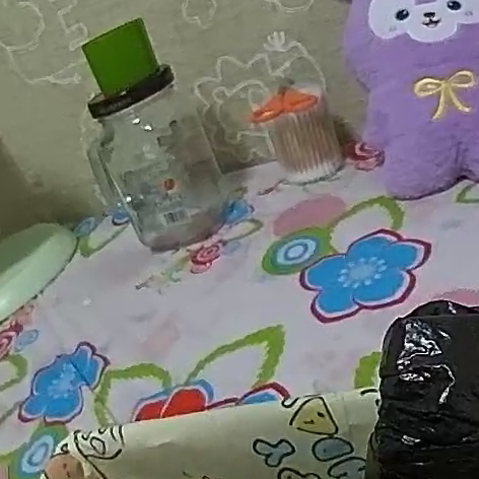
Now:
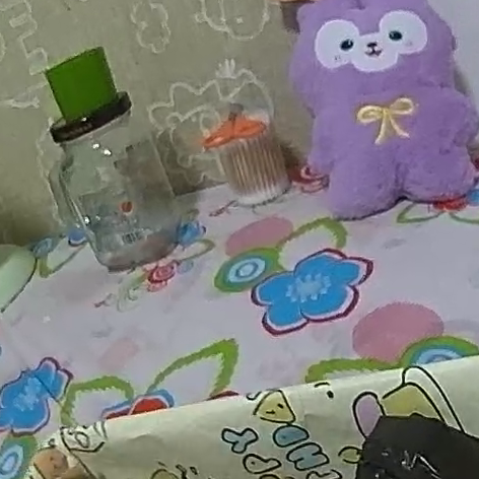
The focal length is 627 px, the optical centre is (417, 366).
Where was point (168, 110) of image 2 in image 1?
[215, 84]
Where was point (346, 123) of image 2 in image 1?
[402, 97]
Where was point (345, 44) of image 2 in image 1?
[400, 14]
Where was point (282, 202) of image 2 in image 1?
[335, 180]
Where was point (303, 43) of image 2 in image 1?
[356, 13]
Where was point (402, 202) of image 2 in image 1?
[462, 181]
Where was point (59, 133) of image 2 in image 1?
[97, 108]
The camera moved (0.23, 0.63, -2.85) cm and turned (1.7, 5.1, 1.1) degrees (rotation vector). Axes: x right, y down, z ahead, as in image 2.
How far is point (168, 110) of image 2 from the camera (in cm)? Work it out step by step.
In image 1: (215, 84)
Lens distortion: too large to triangulate
Depth by eye: about 54.7 cm
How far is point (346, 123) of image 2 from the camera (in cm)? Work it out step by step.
In image 1: (402, 97)
Lens distortion: too large to triangulate
Depth by eye: about 45.1 cm
